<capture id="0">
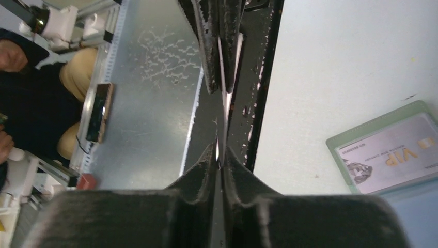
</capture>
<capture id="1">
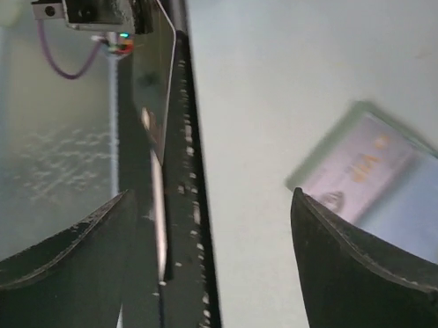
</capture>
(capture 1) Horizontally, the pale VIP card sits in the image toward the right.
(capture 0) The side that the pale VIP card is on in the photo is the right.
